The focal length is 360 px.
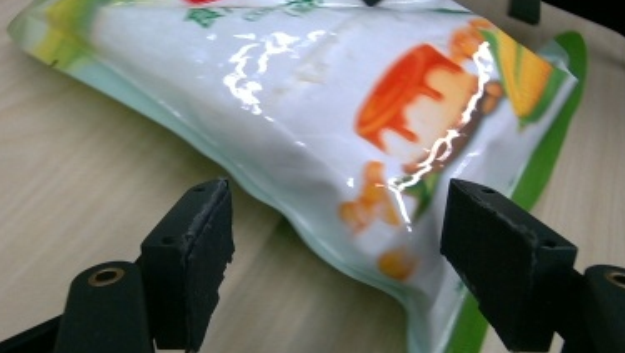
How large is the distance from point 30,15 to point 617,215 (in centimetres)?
24.7

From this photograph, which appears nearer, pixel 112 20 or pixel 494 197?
pixel 494 197

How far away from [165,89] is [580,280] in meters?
0.104

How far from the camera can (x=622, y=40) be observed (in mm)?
249

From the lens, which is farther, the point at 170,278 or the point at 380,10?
the point at 380,10

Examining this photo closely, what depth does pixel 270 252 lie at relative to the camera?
0.411ft

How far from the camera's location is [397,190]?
8.9 centimetres

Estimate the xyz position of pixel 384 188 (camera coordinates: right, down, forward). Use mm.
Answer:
(17, 3, 88)

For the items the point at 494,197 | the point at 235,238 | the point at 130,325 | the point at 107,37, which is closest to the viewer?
the point at 130,325

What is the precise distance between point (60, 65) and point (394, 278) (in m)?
0.127

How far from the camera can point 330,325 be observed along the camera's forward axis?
0.377 feet

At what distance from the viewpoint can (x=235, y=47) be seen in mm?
99

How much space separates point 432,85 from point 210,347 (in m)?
0.098

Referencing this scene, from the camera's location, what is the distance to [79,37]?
0.113 m

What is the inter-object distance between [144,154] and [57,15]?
0.172 ft

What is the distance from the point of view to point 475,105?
0.098m

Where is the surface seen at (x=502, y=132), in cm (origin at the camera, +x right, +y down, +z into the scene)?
(5.2, -1.2, 9.9)

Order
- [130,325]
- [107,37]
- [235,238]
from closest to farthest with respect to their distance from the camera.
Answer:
[130,325] < [107,37] < [235,238]

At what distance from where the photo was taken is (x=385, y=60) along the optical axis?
0.099 m

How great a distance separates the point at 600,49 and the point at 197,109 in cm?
26.8

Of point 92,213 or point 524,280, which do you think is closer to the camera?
point 524,280

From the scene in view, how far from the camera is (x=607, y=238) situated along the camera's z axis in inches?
5.98

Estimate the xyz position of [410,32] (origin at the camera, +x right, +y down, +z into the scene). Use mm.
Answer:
(28, -41, 104)
